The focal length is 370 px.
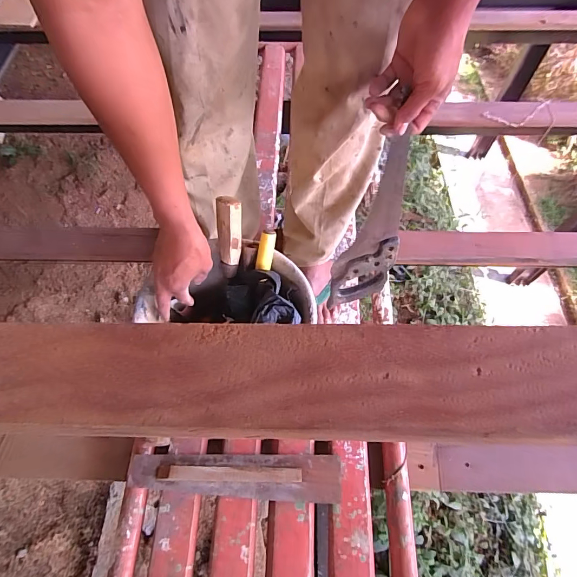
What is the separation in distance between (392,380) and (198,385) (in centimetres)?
7.2

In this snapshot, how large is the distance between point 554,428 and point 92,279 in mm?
2239

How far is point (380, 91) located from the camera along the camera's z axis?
0.479m

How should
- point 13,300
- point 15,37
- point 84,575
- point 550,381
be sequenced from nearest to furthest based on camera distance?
1. point 550,381
2. point 84,575
3. point 15,37
4. point 13,300

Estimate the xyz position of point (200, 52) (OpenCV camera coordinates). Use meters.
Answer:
(-0.104, -0.276, 0.448)

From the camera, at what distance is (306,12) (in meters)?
0.493

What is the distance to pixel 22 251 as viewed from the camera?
3.104ft

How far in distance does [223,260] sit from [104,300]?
1629 mm

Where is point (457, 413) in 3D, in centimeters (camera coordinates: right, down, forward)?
(6.0, 4.4, 12.9)

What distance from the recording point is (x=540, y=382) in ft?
0.436

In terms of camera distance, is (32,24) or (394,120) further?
(32,24)

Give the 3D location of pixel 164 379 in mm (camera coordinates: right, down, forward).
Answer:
(-47, 35, 139)

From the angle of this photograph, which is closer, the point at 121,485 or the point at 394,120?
the point at 394,120

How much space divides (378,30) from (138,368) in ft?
1.634

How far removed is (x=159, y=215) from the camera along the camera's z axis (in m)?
0.491

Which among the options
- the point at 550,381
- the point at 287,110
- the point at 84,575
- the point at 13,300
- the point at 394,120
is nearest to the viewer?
the point at 550,381

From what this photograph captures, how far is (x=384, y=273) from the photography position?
2.205 ft

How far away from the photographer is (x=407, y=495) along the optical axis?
64.0 cm

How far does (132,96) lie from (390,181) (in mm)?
337

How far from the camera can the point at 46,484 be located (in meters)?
1.570

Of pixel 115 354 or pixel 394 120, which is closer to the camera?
pixel 115 354

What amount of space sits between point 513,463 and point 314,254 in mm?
562

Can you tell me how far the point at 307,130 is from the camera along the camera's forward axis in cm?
60.6
